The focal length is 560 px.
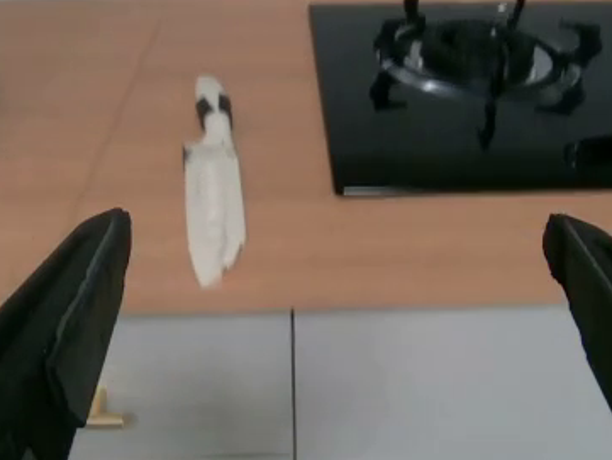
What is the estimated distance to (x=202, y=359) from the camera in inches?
16.55

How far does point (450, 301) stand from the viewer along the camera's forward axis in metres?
0.383

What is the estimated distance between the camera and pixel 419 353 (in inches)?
16.97

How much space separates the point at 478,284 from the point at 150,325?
0.232m

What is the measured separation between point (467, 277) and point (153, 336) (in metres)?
0.227

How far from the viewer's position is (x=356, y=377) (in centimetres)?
45.3

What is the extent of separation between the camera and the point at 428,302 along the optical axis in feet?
1.252

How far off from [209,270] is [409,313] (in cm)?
14.2

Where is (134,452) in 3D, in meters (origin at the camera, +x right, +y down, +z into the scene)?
(-0.167, 0.217, 0.534)

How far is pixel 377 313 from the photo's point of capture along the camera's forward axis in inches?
15.22

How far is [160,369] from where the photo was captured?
16.76 inches

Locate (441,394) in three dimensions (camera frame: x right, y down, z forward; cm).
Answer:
(11.9, 14.5, 48.4)

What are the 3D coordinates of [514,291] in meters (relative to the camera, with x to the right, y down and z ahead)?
(0.145, 0.043, 0.387)

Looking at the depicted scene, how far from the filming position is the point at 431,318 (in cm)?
39.6

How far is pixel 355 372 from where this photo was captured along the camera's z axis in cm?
44.8
